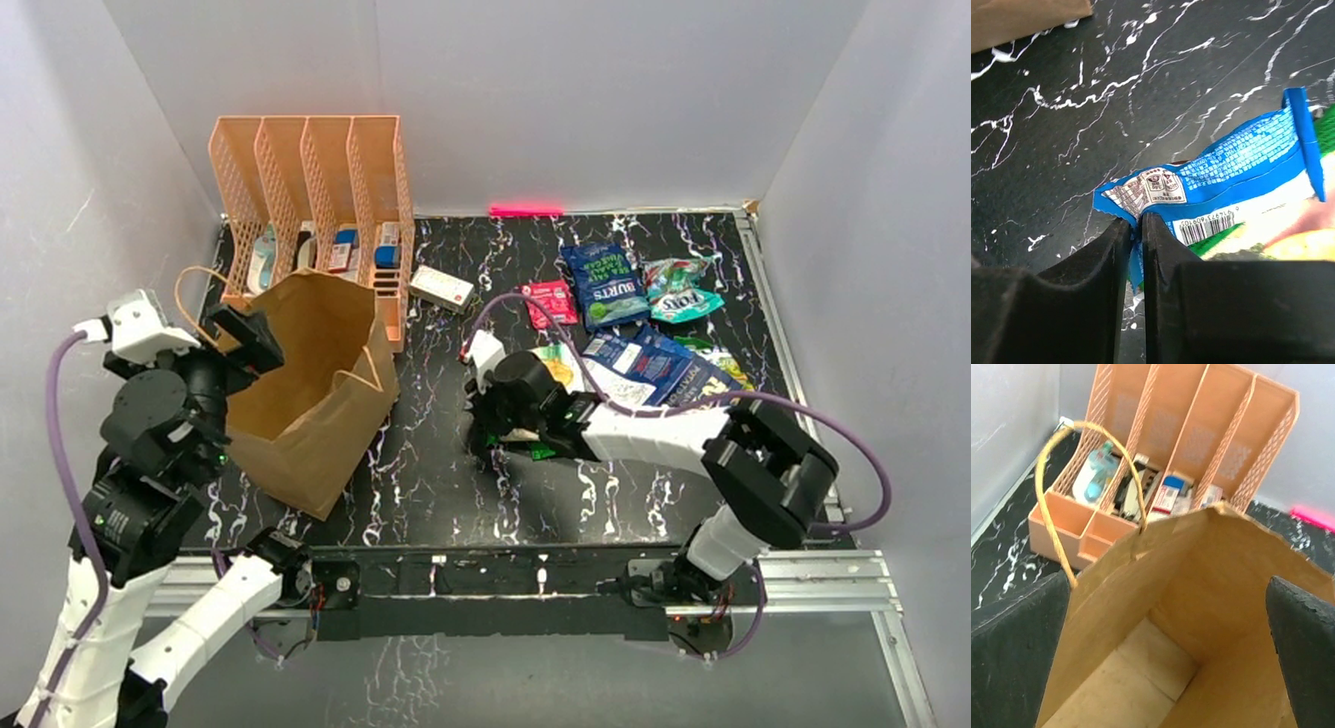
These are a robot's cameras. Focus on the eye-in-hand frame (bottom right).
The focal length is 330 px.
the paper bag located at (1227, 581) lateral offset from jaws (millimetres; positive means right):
65
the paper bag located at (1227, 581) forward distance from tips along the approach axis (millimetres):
123
